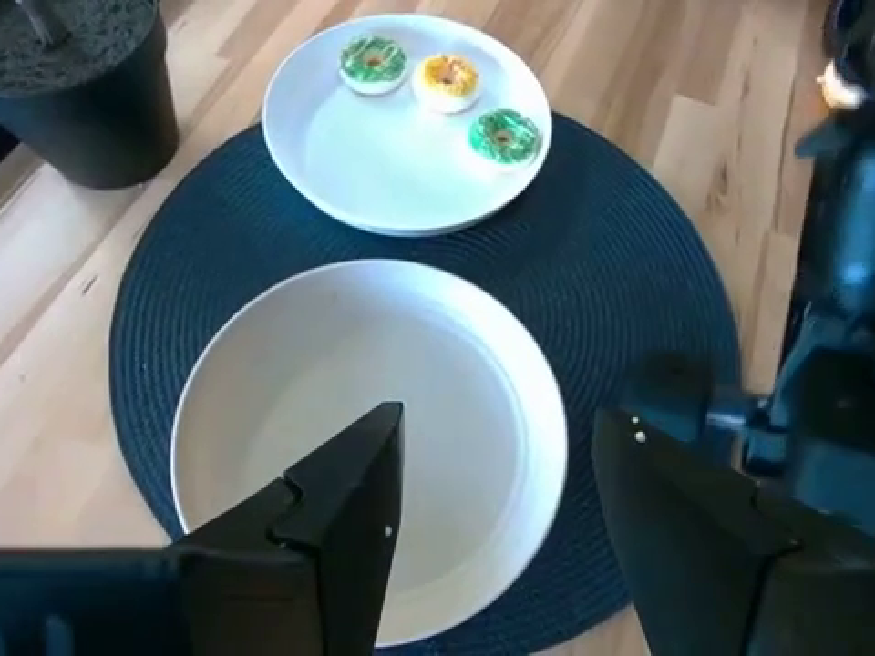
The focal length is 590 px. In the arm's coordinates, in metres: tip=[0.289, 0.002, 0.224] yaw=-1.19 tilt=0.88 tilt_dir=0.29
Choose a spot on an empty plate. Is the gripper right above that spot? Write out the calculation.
Empty plate: pixel (458, 438)
Going straight down, the gripper lands at: (439, 582)
Offset right in the image: about 0.011 m
Offset up in the image: about 0.075 m
Image right, in the arm's axes = (cos(yaw), sin(yaw)) = (cos(-1.19), sin(-1.19)) = (0.372, -0.928)
Image up, in the arm's axes = (-sin(yaw), cos(yaw)) = (0.928, 0.372)
Move = offset right * image right + offset up * image up = 0.011 * (0.372, -0.928) + 0.075 * (0.928, 0.372) = (0.074, 0.018) m
Goal = tip + move = (0.289, 0.002) + (0.074, 0.018) = (0.363, 0.020) m
Length of the move = sqrt(0.074^2 + 0.018^2) = 0.076 m
Lined up (within 0.02 m)? 0.076 >= 0.02, so no
